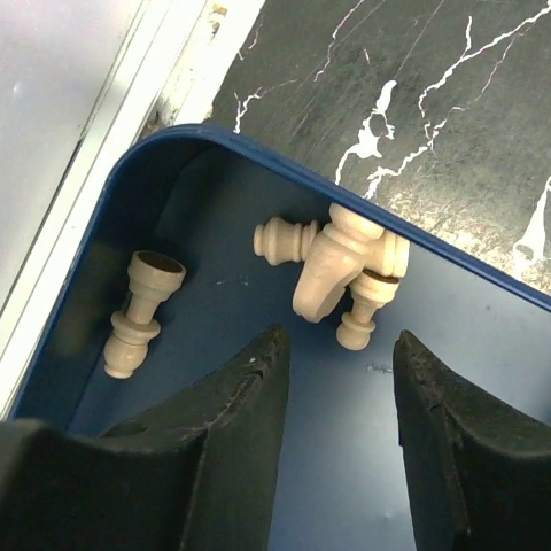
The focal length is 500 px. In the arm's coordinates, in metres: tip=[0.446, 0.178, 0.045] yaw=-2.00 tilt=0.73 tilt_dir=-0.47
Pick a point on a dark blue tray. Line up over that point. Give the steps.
Dark blue tray: at (199, 184)
Where the gripper would land: (338, 327)
Gap right in the picture ≈ -0.044 m
Gap up in the picture ≈ 0.047 m
Picture right, in the arm's axes = (cos(yaw), sin(yaw)) = (cos(-2.00), sin(-2.00)) = (-0.416, -0.909)
Picture up, in the arm's axes = (-sin(yaw), cos(yaw)) = (0.909, -0.416)
Move = gap right * picture right + gap up * picture up = -0.044 * (-0.416, -0.909) + 0.047 * (0.909, -0.416) = (0.061, 0.020) m
Goal = tip + move = (0.446, 0.178) + (0.061, 0.020) = (0.507, 0.198) m
Distance to move = sqrt(0.061^2 + 0.020^2) = 0.064 m
Already lined up (within 0.02 m)? 0.064 >= 0.02, so no
